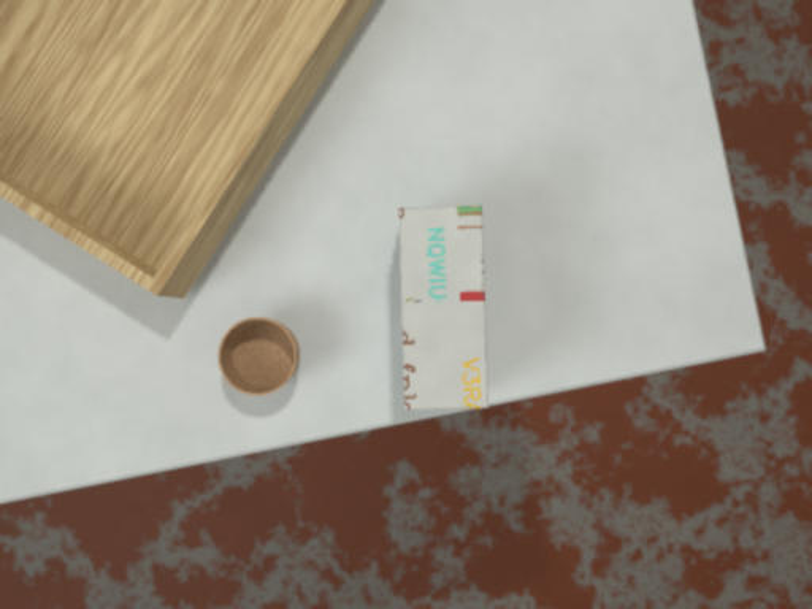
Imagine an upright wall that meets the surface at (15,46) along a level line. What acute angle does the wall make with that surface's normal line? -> 0 deg.
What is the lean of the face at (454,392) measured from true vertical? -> 90 deg.
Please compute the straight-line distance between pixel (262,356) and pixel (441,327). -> 4.4 inches.
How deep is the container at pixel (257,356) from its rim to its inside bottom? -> 0.8 inches.
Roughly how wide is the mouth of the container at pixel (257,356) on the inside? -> 1.5 inches.
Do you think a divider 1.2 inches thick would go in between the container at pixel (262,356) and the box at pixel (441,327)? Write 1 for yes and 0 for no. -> 1
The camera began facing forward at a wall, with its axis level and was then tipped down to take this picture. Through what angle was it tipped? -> 89 deg.
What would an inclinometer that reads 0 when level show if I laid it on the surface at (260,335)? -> 0 deg.
